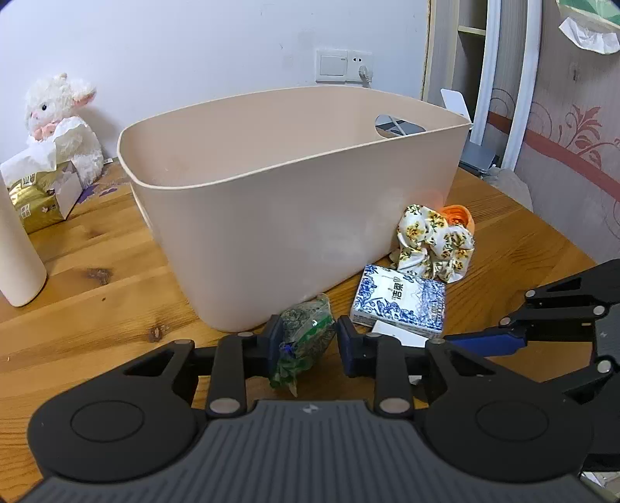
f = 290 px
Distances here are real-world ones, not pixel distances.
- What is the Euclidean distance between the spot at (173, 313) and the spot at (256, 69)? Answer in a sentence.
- They're about 55.5 cm apart.
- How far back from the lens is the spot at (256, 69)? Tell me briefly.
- Close to 53.2 cm.
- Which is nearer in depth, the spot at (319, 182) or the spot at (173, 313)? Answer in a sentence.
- The spot at (319, 182) is nearer the lens.
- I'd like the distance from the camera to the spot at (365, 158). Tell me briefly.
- About 14.3 cm from the camera.
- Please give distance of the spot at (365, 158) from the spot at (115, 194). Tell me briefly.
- approx 38.4 cm
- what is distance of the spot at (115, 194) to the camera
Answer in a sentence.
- The depth is 35.3 cm.
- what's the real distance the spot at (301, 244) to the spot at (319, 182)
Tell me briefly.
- Somewhere around 3.7 cm.
